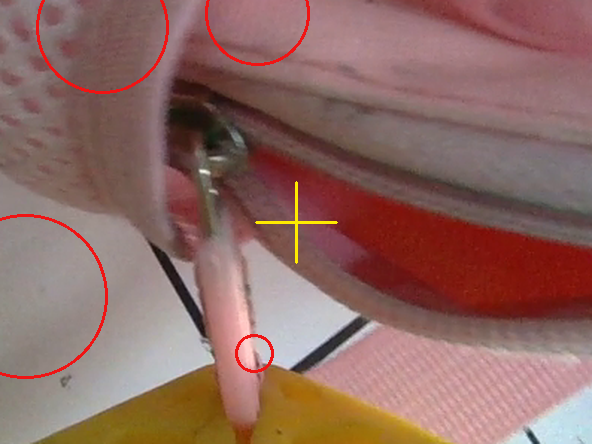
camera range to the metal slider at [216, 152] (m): 0.067
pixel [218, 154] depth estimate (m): 0.067
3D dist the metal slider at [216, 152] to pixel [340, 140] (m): 0.014
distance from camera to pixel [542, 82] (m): 0.064
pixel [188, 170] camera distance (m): 0.067
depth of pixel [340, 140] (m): 0.064
